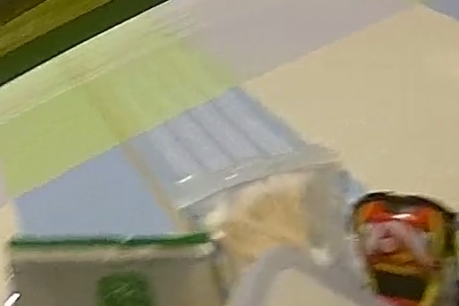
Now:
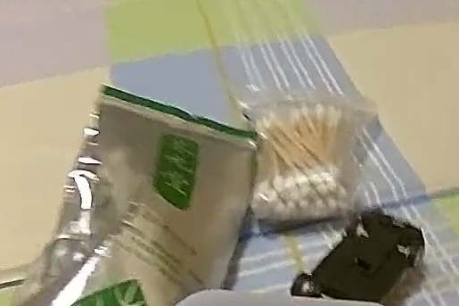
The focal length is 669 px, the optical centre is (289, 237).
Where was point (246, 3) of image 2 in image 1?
[141, 76]
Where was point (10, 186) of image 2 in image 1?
out of view
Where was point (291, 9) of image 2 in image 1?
[194, 67]
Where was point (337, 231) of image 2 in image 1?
out of view
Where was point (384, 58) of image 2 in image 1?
[318, 90]
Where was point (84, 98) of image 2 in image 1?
out of view
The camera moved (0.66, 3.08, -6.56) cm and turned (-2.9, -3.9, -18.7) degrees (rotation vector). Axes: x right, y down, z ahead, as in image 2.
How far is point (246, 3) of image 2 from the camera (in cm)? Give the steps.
Match in image 1: (141, 76)
Lens distortion: too large to triangulate
Depth ≈ 48.1 cm
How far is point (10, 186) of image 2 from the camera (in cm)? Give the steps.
Match in image 1: out of view, so can't triangulate
Depth ≈ 32.4 cm
